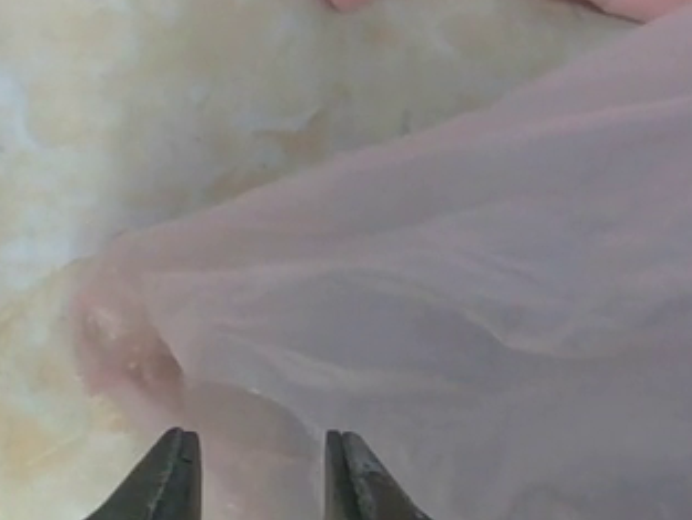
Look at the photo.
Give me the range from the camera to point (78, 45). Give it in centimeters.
Close to 27 cm.

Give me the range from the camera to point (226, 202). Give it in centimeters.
Close to 27 cm.

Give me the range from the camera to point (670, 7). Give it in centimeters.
Close to 39 cm.

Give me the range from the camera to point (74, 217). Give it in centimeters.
Close to 27 cm.

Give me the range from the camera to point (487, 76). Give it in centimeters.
Close to 35 cm.

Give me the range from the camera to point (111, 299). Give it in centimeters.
Close to 27 cm.

